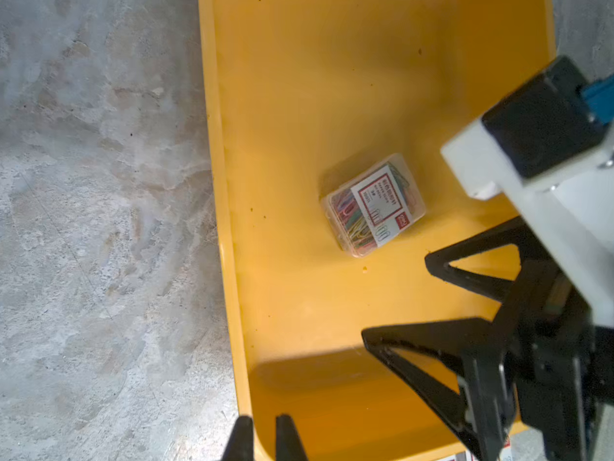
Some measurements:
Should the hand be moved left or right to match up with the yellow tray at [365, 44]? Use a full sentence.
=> Relative to the gripper, the yellow tray at [365, 44] is on the right.
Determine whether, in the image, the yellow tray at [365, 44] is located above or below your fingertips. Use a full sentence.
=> In the image, the yellow tray at [365, 44] is above the fingertips.
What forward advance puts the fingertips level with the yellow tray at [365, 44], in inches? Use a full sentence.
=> In the pointing direction, the distance still to close between the jaws and the yellow tray at [365, 44] is 9.9 inches.
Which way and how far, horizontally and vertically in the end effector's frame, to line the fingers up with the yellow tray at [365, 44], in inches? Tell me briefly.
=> Move 3.4 inches right and 4.0 inches up.
